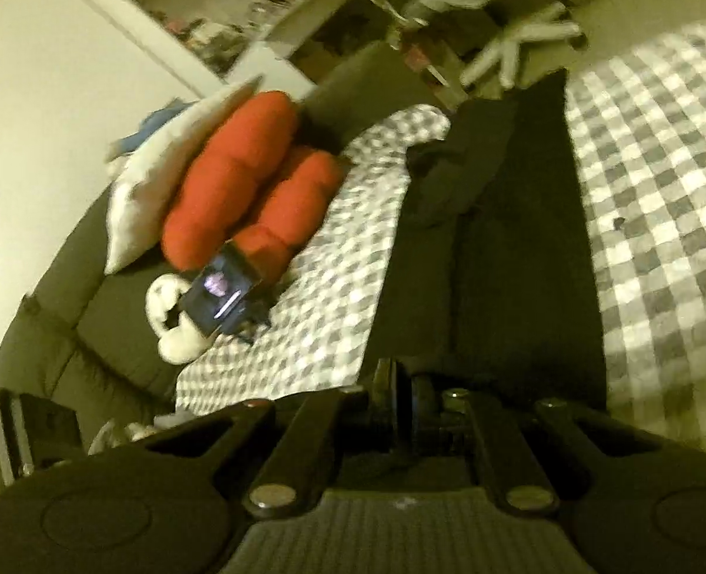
The distance between the lens and pixel [431, 41] is 1783mm.
Pixel [482, 78] is at a depth of 1566mm.
From the viewpoint of this photo, pixel [203, 363] is 800mm away.
By my estimate, pixel [520, 266] is 325mm from the camera.
The distance from the camera to pixel [560, 125] is 385mm.
The distance between the lens and pixel [454, 521] is 52mm.
Pixel [403, 315] sits 413mm from the camera.
